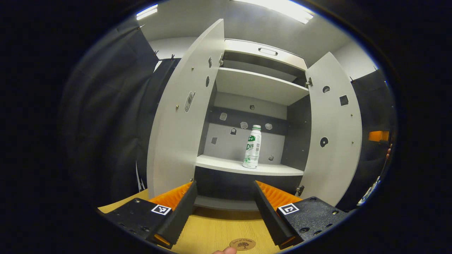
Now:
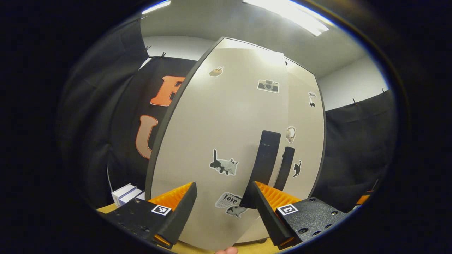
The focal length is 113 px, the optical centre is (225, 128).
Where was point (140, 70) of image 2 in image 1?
[154, 73]
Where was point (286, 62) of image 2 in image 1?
[278, 53]
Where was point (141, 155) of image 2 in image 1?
hidden
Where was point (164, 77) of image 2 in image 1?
hidden
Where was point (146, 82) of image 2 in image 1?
[164, 81]
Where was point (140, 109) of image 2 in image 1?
hidden
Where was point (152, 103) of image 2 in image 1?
hidden
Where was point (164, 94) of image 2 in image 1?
hidden
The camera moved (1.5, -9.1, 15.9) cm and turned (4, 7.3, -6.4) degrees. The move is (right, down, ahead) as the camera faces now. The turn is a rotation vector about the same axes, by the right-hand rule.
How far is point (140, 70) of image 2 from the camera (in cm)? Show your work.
Same point in image 1: (154, 73)
Lens distortion: too large to triangulate
Estimated depth ≈ 70.5 cm
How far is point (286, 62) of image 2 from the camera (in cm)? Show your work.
Same point in image 1: (278, 53)
Lens distortion: too large to triangulate
Estimated depth ≈ 38.7 cm
